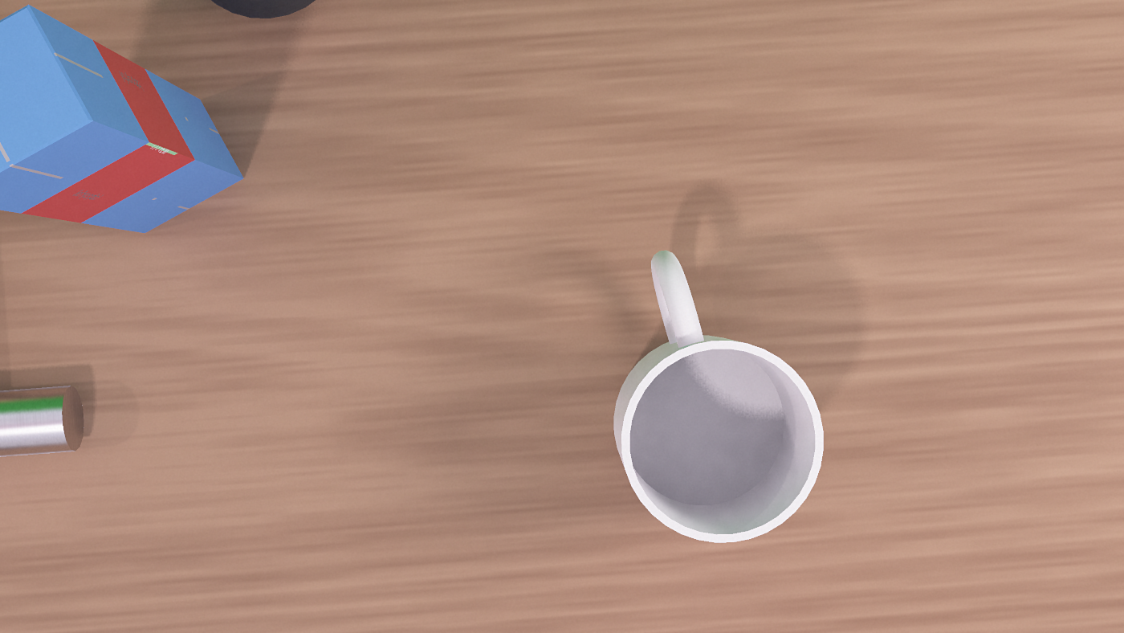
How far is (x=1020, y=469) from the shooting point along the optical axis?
0.63 m

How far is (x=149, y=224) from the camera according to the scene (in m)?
0.61

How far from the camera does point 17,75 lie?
423 millimetres

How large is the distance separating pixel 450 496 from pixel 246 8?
0.704 feet

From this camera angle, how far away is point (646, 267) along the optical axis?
62.5 cm

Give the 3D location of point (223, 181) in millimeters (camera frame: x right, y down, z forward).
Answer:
(-137, -55, 606)

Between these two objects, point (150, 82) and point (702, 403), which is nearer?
point (150, 82)

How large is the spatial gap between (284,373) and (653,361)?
16.0 centimetres

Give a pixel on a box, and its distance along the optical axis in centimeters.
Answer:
(98, 132), 43.8 centimeters

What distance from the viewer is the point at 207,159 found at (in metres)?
0.57

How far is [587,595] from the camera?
62.7 cm

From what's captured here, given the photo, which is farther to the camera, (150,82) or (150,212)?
(150,212)

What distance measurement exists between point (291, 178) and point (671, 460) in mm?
198

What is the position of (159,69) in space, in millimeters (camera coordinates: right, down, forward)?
(-168, -103, 624)

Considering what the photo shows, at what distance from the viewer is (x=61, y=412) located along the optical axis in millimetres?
599

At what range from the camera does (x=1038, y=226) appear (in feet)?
2.05

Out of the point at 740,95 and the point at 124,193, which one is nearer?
the point at 124,193

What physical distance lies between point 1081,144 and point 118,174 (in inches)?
15.25
